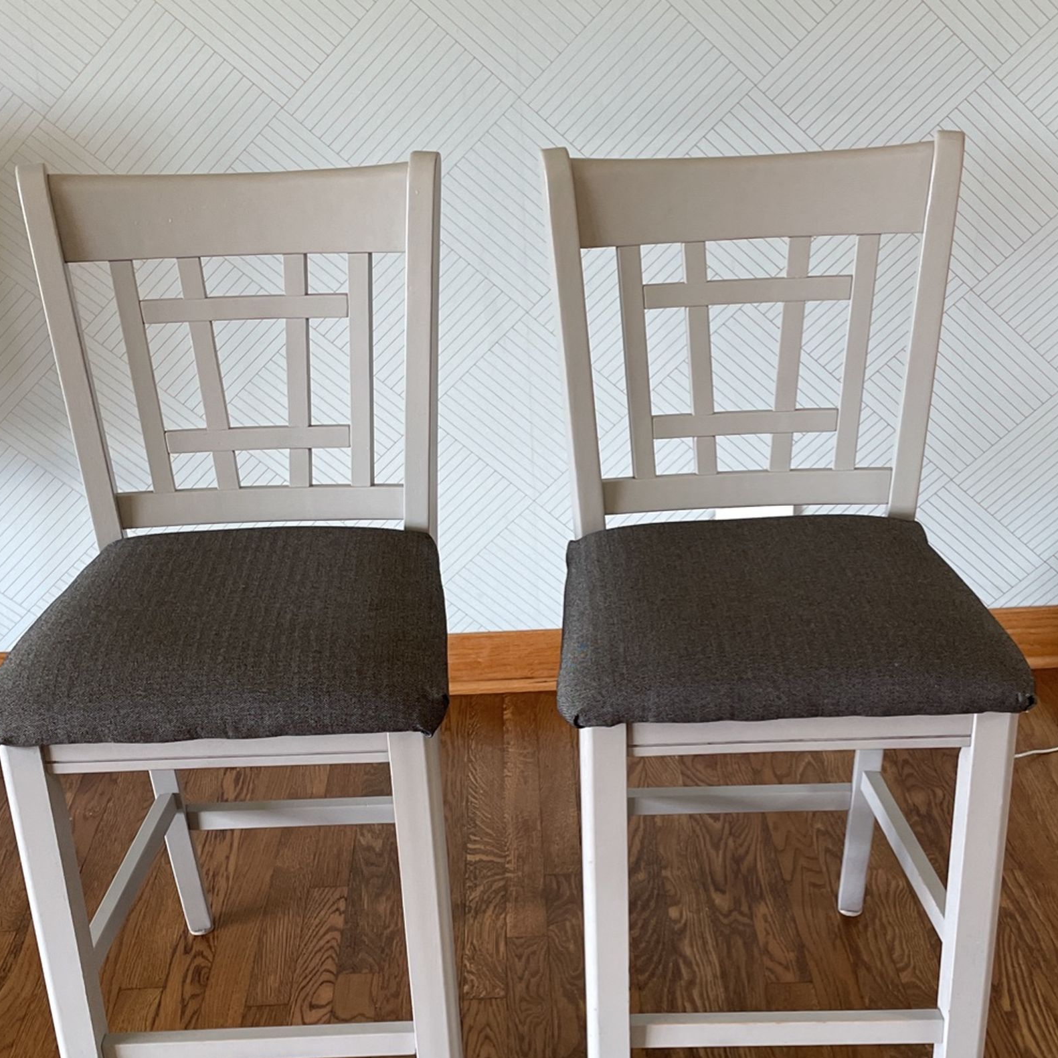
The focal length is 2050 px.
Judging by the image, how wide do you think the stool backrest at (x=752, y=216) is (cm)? Looks like 46cm.
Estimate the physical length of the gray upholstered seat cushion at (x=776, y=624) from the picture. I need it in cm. 44cm end to end.
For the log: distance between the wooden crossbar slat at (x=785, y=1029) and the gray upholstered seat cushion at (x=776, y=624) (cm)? ~43cm
